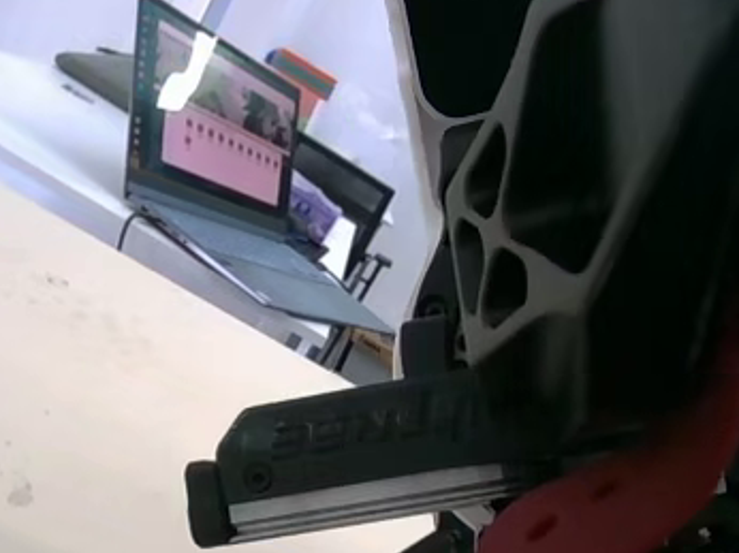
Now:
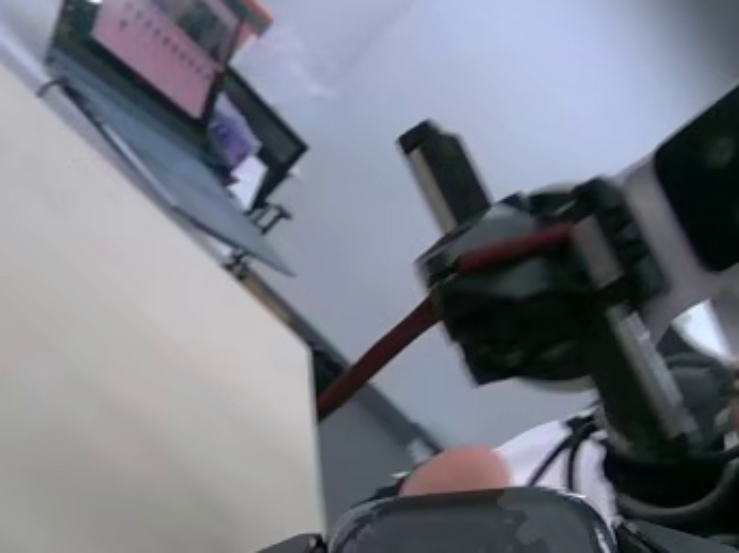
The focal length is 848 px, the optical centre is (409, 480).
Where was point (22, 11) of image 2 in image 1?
[92, 153]
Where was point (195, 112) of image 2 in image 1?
[273, 200]
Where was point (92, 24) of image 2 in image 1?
[160, 150]
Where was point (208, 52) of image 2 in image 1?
[272, 141]
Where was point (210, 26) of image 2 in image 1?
[270, 116]
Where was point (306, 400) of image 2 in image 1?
hidden
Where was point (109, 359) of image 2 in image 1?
hidden
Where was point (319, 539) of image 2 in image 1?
on the gripper
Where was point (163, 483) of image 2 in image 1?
out of view
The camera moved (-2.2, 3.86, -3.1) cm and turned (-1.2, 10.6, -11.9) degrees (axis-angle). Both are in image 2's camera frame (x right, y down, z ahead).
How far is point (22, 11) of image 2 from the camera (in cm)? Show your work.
Match in image 1: (92, 153)
Lens distortion: too large to triangulate
Depth ≈ 99.9 cm
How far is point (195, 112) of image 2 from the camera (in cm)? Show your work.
Match in image 1: (273, 200)
Lens distortion: small
Corrected for the turn = (273, 200) rotated by (1.2, -10.6, 11.9) degrees = (172, 128)
Shift in x = 172 - 195 = -23 px
Pixels from centre = 172 - 409 = -237 px
Depth = (focal length * move right - pixels from centre * move ahead) / shift = (848 * (-2.2) - (-237) * (-3.1)) / (-23) = (-1865.6 - 734.7) / (-23) = -2600.3 / (-23) = 113.1 cm
